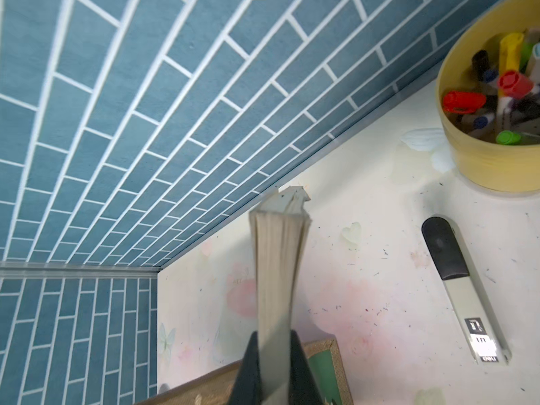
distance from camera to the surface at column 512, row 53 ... 7.1 inches
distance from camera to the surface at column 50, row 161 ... 13.7 inches
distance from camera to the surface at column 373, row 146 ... 15.0 inches
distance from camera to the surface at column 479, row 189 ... 11.0 inches
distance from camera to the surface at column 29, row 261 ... 23.2 inches
